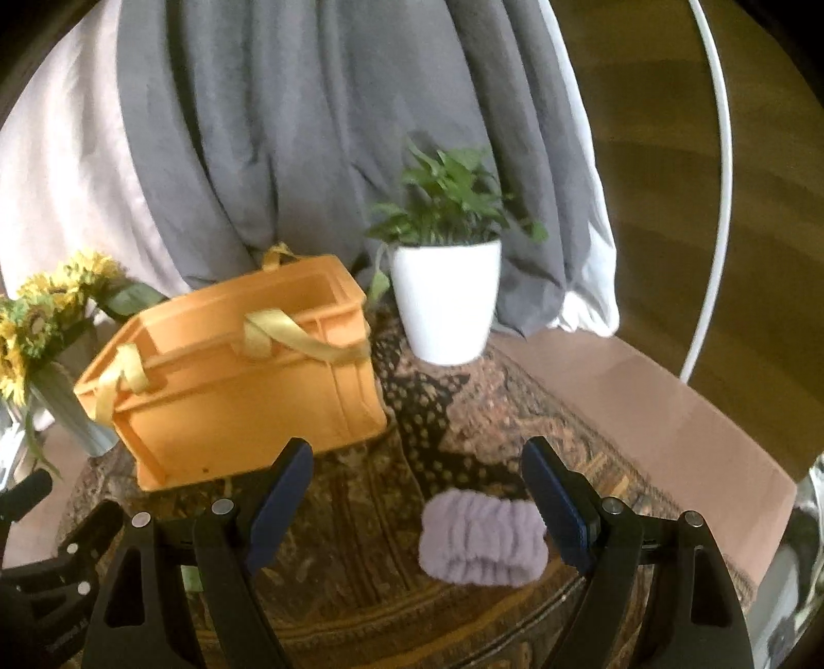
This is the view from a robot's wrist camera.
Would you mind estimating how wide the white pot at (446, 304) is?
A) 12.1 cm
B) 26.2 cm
A
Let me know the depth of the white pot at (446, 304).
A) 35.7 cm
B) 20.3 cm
A
